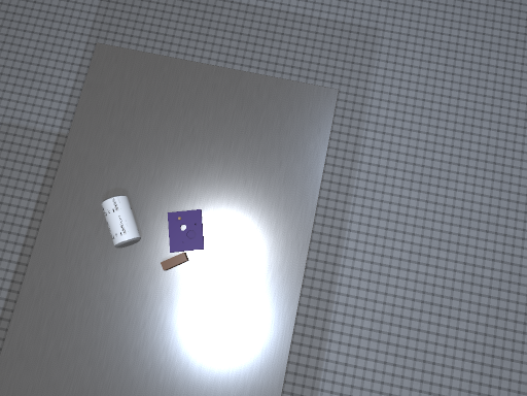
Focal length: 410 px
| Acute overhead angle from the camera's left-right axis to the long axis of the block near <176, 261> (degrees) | 24 |
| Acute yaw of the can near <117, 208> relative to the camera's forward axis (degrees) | 20 |
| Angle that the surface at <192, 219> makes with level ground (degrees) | 1 |
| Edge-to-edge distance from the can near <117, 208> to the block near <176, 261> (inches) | 3.1 |
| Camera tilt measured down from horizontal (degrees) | 79 |
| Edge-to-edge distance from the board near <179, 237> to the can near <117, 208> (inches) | 2.7 |
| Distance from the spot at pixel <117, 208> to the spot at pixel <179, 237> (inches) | 6.6 |
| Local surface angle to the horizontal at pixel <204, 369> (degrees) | 0 |
